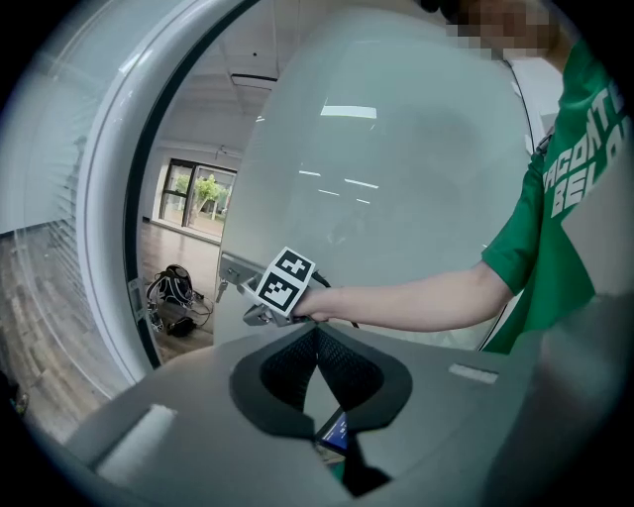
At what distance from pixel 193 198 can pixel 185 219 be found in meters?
0.578

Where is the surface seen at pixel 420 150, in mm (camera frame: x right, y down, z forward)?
(400, -384, 446)

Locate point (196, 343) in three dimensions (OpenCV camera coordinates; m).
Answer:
(-0.985, 0.772, 0.906)

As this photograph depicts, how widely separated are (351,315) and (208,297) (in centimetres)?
187.8

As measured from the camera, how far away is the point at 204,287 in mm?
1623

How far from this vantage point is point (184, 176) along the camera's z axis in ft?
9.394

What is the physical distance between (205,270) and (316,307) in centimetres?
244.2

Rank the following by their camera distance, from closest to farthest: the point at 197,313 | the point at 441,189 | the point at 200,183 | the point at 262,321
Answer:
the point at 262,321
the point at 441,189
the point at 197,313
the point at 200,183

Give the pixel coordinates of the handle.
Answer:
[235,270]

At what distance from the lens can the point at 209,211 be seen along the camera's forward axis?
3.232 m

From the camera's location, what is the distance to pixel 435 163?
1.475 ft

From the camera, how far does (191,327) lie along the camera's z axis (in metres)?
1.012

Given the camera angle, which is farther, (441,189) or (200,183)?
(200,183)

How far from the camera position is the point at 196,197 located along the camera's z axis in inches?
121.52

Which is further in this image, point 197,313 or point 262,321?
point 197,313

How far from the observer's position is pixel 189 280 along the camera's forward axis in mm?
1218

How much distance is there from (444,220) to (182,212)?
4.829 metres

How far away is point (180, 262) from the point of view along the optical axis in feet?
6.061
